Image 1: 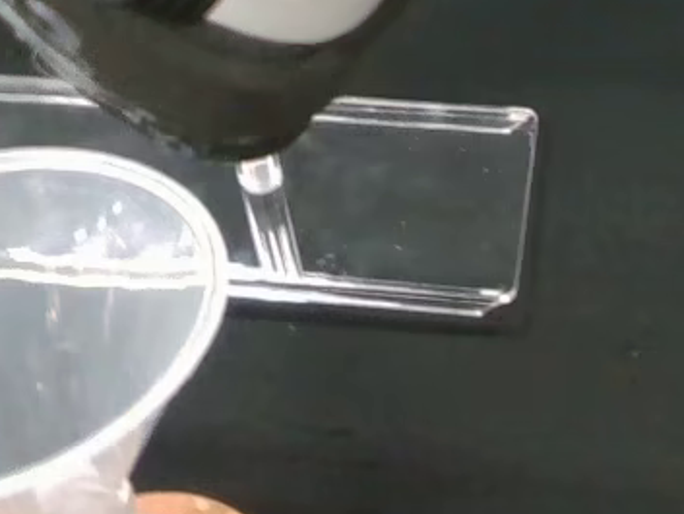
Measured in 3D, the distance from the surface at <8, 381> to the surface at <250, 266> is 16.8cm.
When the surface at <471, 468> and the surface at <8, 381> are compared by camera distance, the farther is the surface at <471, 468>.
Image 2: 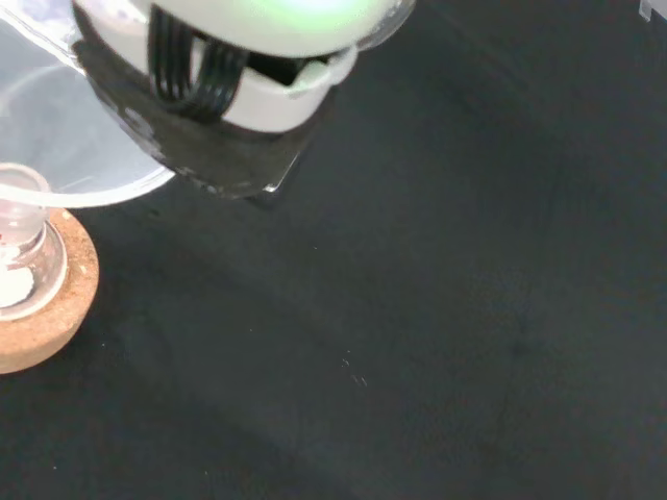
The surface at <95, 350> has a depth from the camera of 30.6cm.
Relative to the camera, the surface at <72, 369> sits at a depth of 29.8cm.
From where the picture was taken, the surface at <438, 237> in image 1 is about 42.5cm away.
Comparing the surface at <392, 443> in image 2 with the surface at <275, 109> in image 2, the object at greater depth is the surface at <392, 443> in image 2.
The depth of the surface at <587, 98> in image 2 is 62.9cm.
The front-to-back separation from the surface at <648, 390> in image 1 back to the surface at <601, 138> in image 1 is 7.6cm.
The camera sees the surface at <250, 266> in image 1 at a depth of 42.6cm.
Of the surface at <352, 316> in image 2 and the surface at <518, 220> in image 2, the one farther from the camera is the surface at <518, 220> in image 2.
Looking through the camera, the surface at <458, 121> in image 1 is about 46.4cm away.
